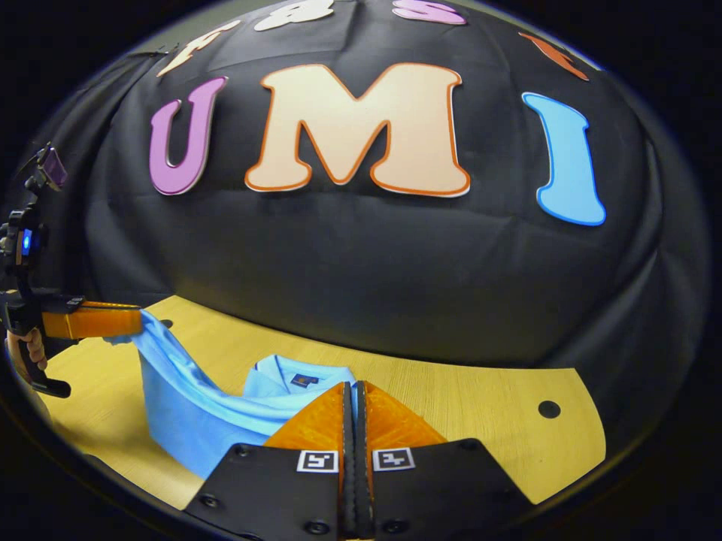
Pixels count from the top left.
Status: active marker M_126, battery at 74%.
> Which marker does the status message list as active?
The active marker is M_126.
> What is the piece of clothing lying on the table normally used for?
It is worn on the upper body as a shirt.
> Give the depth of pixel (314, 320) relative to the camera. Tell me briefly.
I'd say 445 mm.
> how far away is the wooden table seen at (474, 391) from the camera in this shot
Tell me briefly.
About 336 mm from the camera.
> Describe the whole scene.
A light blue collared shirt lies on a wooden table, with an orange-fingered gripper in the foreground and another hand-held gripper holding part of the shirt at the left. Behind the table hangs a black fabric backdrop decorated with large colourful letters, including U, M and I. The view is rounded by a wide-angle lens.
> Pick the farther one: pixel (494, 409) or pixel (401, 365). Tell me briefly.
Pixel (401, 365) sits farther back.
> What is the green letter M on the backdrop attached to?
The M is cream with an orange edge, not green; it is on black fabric.
